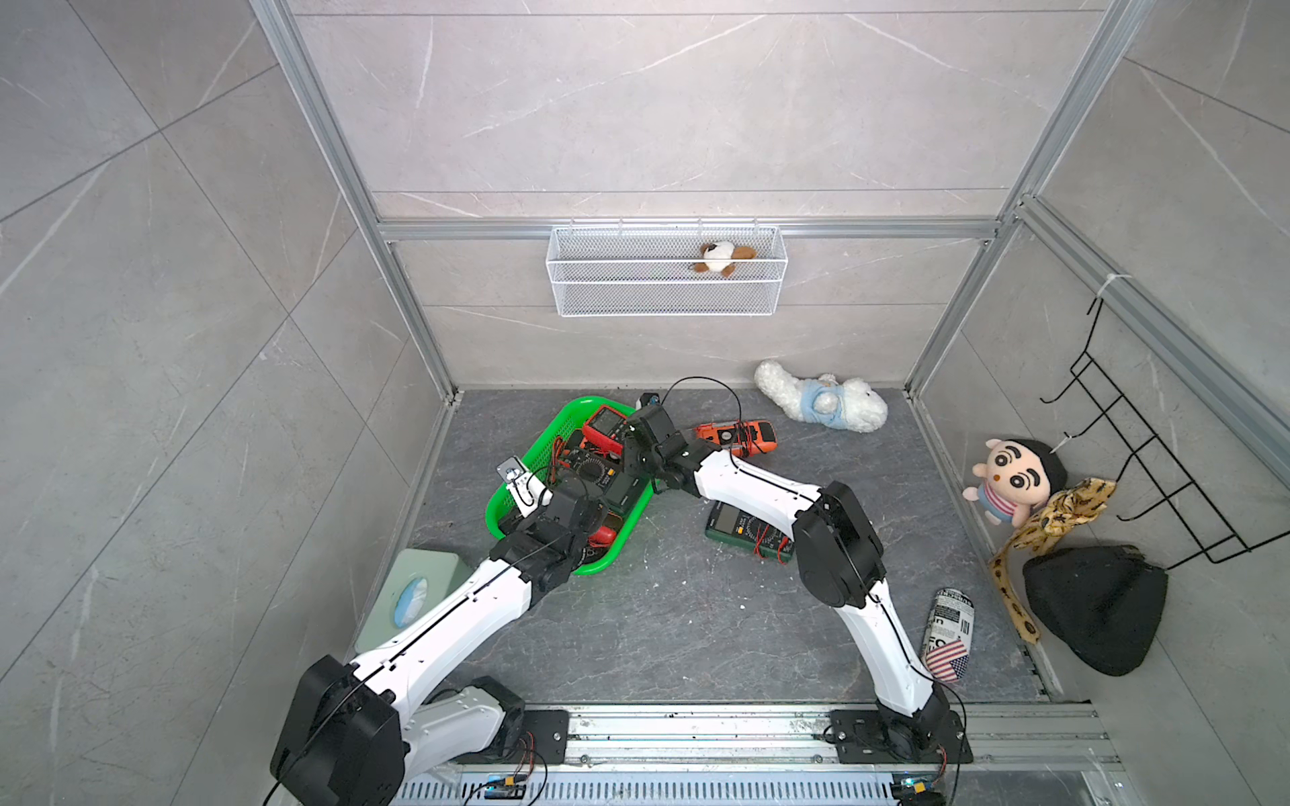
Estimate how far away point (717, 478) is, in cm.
67.9
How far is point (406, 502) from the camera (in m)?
1.086
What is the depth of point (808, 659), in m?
0.827
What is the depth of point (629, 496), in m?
0.938
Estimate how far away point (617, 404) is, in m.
1.059
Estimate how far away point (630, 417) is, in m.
0.793
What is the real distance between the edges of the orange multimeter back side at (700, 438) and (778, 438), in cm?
17.4
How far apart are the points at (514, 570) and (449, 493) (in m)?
0.552
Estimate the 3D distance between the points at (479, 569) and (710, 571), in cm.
49.2
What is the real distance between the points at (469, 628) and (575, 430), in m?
0.619
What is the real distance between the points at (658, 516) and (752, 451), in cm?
25.1
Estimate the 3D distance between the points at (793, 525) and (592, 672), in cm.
46.6
